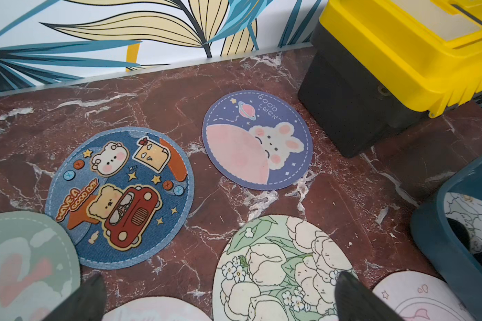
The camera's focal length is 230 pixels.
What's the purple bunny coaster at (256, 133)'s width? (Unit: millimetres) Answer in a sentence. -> The span of the purple bunny coaster at (256, 133) from edge to edge is 177 mm.
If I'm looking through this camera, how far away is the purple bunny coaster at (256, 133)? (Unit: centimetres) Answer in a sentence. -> The estimated depth of the purple bunny coaster at (256, 133) from the camera is 37 cm.
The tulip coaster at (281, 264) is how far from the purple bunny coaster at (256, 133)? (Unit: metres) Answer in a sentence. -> Measured point to point, the purple bunny coaster at (256, 133) and the tulip coaster at (281, 264) are 0.18 m apart.
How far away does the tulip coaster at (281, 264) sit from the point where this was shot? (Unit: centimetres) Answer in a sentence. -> Measured from the camera, the tulip coaster at (281, 264) is 28 cm away.
